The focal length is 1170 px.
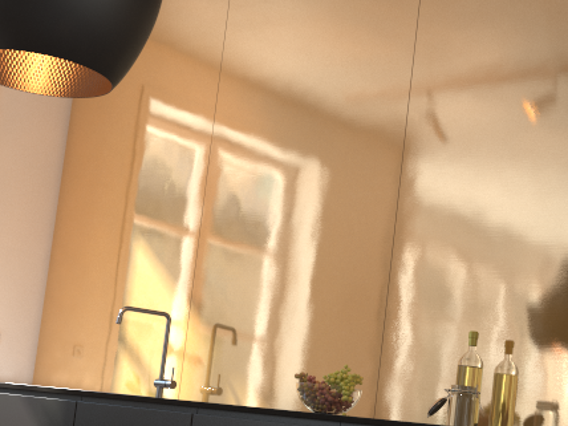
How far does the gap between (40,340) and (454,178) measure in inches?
96.8

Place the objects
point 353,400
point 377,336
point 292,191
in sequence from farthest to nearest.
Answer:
point 292,191 → point 377,336 → point 353,400

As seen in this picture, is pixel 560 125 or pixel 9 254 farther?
pixel 9 254

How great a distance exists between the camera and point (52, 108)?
19.3ft

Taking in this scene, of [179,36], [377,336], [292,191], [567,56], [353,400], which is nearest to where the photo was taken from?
[353,400]

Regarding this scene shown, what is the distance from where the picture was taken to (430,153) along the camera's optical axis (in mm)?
4344

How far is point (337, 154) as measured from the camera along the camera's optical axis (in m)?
4.66

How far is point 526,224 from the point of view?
13.1 feet

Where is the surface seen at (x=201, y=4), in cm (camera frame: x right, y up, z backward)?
(-37, 94, -544)

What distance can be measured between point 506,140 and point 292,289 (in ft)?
3.55

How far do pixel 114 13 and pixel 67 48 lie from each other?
105 millimetres

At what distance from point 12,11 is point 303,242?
2739 mm

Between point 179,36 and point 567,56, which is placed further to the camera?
point 179,36

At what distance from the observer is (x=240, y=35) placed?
17.1 feet

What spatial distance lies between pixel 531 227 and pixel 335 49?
126 cm

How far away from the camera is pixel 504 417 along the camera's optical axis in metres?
3.87

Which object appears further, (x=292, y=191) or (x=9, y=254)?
(x=9, y=254)

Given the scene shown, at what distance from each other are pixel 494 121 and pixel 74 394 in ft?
6.00

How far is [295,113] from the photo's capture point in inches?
192

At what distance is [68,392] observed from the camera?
4358mm

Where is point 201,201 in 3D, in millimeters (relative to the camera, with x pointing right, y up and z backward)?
(-359, 48, -5159)

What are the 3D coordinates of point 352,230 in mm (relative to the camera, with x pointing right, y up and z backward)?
(264, -68, -4523)

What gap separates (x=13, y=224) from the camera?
5.69 meters
